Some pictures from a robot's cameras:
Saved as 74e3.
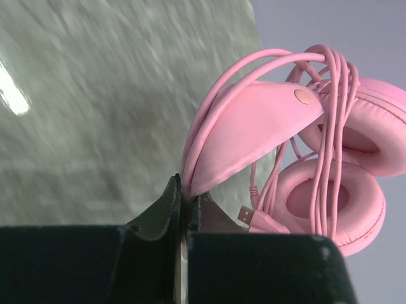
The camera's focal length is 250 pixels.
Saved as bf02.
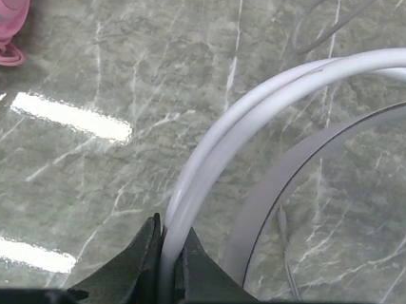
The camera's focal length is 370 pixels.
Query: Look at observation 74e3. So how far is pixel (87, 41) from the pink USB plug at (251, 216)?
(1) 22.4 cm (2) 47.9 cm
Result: (1)
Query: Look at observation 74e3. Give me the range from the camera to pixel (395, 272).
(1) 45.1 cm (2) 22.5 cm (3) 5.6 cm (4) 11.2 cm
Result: (1)
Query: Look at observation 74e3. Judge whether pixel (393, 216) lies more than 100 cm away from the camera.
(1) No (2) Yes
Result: (1)
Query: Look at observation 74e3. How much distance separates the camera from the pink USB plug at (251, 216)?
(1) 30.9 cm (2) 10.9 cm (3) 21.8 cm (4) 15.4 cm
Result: (3)
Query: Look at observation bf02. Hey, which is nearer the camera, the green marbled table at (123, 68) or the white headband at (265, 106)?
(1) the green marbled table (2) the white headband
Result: (2)
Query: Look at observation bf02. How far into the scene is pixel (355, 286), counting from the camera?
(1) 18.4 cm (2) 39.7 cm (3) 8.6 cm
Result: (2)
